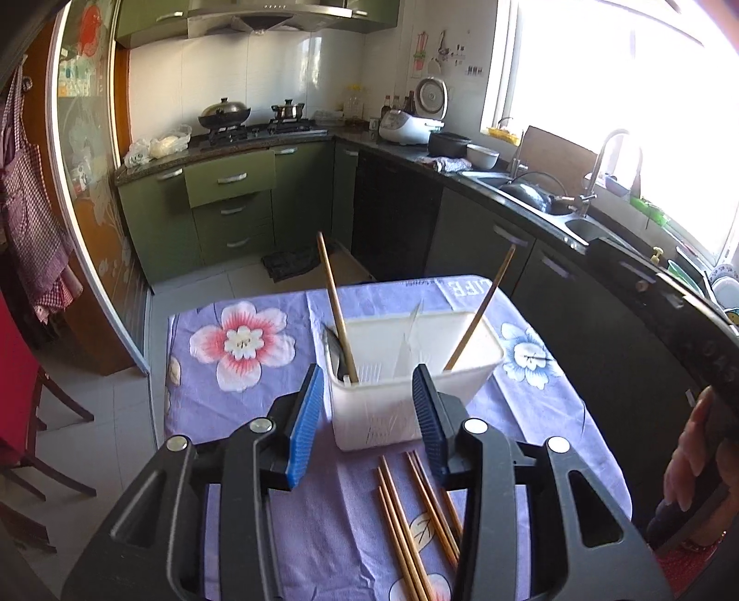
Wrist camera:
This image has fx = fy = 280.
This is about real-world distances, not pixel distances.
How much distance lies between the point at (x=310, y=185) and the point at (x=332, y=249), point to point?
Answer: roughly 48 centimetres
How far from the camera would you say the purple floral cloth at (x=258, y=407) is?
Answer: Roughly 32 centimetres.
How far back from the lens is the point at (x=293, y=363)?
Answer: It's roughly 38 centimetres from the lens.
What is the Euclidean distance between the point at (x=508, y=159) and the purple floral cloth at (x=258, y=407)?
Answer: It's about 150 centimetres.
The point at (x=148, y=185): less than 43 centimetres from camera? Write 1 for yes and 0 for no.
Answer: 0
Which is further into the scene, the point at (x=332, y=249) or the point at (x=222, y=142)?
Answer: The point at (x=332, y=249) is more distant.
